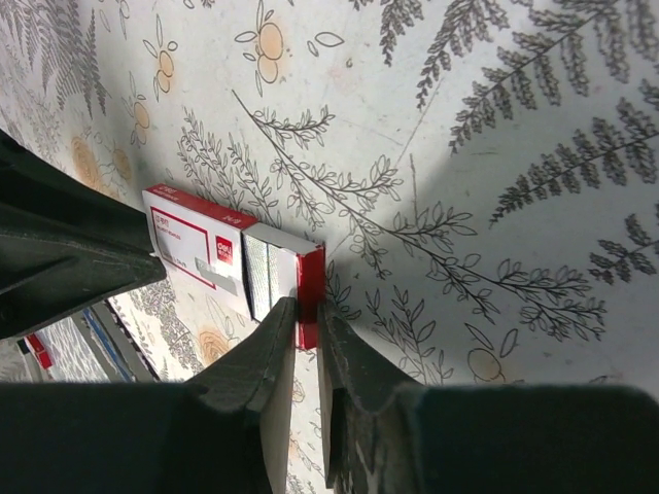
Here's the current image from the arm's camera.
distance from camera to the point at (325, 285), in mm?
Somewhere near 148 millimeters.

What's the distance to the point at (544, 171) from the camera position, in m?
I'd estimate 0.089 meters.

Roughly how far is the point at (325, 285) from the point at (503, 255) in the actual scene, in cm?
roughly 6.2 centimeters

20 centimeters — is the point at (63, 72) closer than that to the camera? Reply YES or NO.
NO

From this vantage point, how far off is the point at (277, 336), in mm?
I'd say 104 millimeters.

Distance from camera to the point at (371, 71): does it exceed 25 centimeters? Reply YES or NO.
NO

